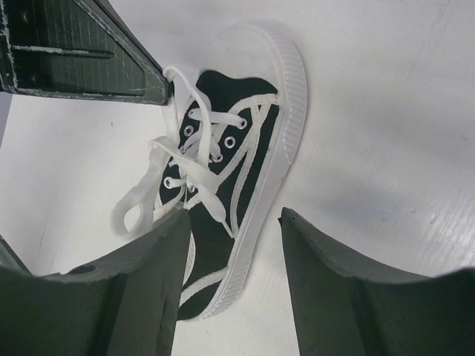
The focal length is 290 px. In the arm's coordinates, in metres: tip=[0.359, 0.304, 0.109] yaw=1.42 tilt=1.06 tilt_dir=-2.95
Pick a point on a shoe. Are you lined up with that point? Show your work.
Shoe: at (221, 166)
Going straight down, the gripper lands at: (299, 212)
Gap right in the image ≈ -0.039 m
Gap up in the image ≈ 0.033 m
Image right, in the arm's axes = (cos(yaw), sin(yaw)) = (cos(1.42), sin(1.42)) = (0.150, 0.989)
Image up, in the arm's axes = (-sin(yaw), cos(yaw)) = (-0.989, 0.150)
Move = gap right * image right + gap up * image up = -0.039 * (0.150, 0.989) + 0.033 * (-0.989, 0.150) = (-0.038, -0.034) m
Target = tip + move = (0.359, 0.304) + (-0.038, -0.034) = (0.321, 0.270) m
Distance to move = sqrt((-0.038)^2 + (-0.034)^2) = 0.051 m
Lined up (within 0.02 m)? 0.051 >= 0.02, so no
